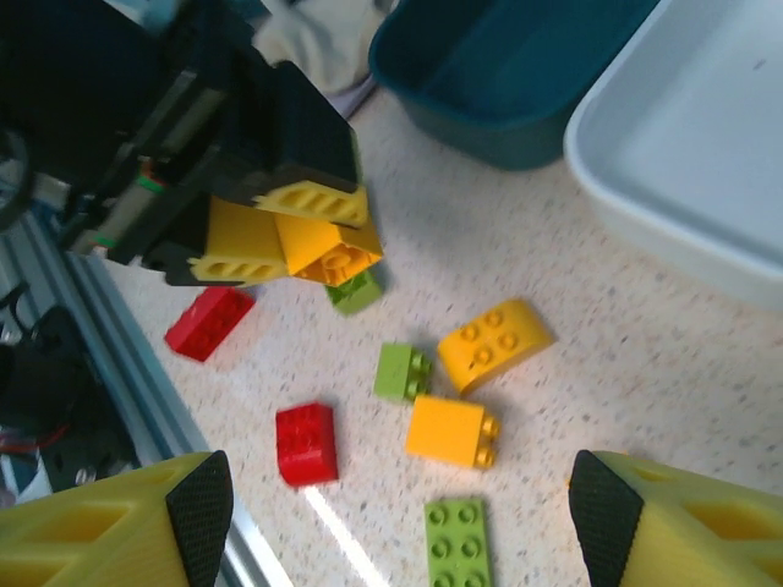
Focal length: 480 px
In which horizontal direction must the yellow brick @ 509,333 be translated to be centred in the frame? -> Left
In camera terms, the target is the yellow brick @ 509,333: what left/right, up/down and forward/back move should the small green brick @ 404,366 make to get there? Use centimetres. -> Right by 5.9 cm; up by 1.9 cm; back by 0.5 cm
